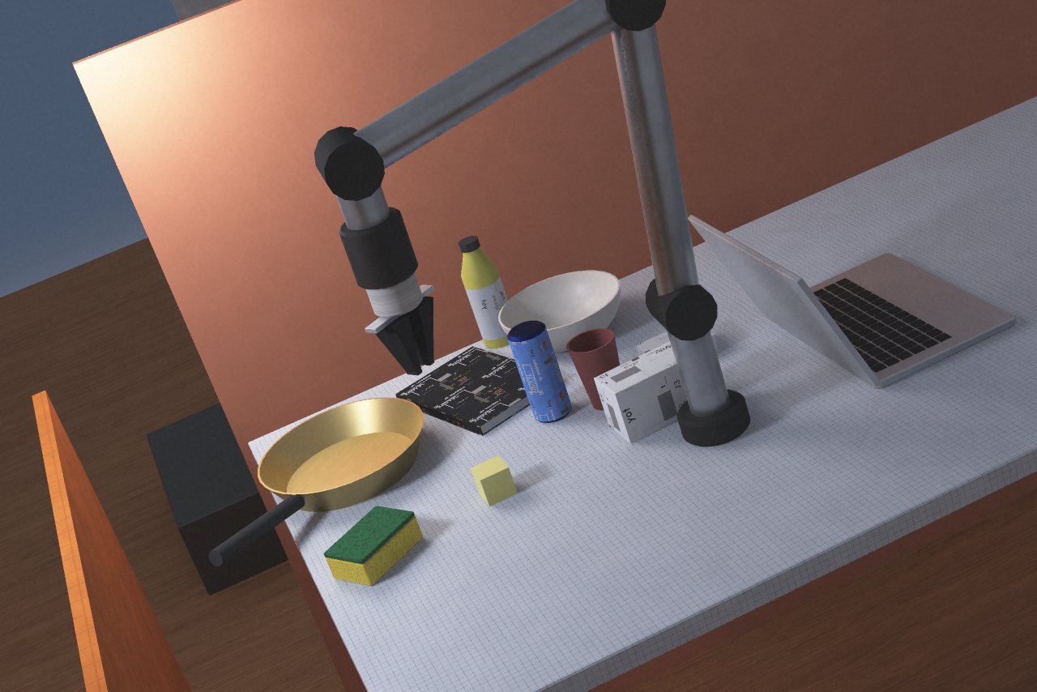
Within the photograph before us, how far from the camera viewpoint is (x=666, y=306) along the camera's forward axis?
1953 mm

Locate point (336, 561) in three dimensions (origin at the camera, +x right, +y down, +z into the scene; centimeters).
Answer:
(-22.1, 26.2, 200.0)

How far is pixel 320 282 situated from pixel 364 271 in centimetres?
86.3

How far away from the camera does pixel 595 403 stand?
2.201 meters

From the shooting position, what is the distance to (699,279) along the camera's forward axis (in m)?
2.475

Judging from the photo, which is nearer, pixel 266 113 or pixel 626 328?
pixel 626 328

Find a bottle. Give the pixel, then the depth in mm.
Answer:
[484,292], 2432 mm

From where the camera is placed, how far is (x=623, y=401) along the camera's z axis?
81.74 inches

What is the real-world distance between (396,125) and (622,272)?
3.679ft

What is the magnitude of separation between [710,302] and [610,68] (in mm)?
883

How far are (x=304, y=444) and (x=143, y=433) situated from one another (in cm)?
272.3

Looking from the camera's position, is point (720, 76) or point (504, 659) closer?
point (504, 659)

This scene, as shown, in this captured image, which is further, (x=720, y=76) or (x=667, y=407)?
(x=720, y=76)

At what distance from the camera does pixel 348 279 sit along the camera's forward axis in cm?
270.7

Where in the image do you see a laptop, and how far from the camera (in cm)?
[868,308], 220.3 cm

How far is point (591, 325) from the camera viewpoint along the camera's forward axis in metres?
2.334

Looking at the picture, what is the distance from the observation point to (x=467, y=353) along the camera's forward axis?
96.53 inches

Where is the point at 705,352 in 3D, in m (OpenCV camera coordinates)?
(0.226, 0.007, 1.996)

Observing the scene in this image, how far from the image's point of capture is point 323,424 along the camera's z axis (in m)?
2.347
